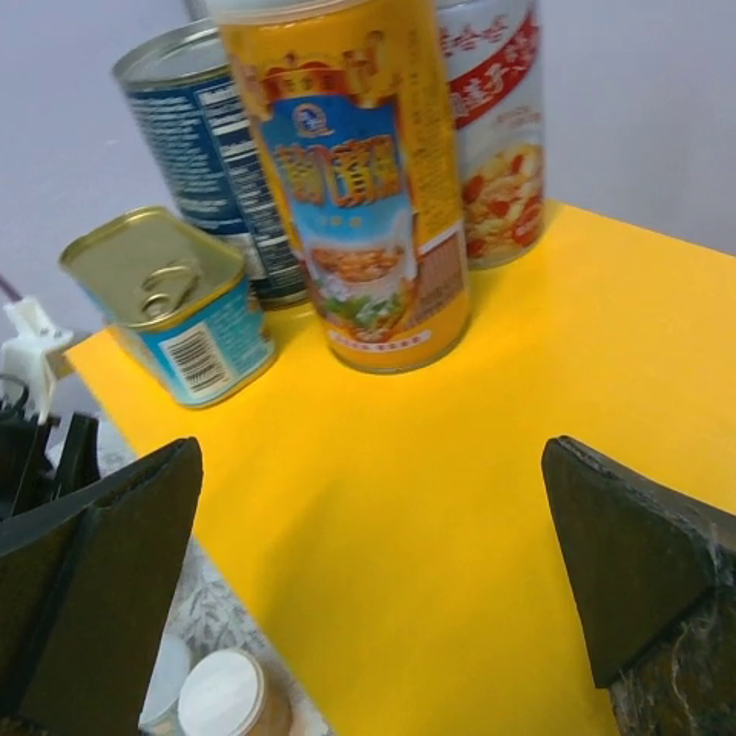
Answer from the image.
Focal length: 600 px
Going by the picture, should the short can seen at (167, 284) be shifted right or left to make it more off-centre?
Answer: left
To back off from the short can seen at (167, 284), should the gripper head right or left in the camera's view?
Answer: right
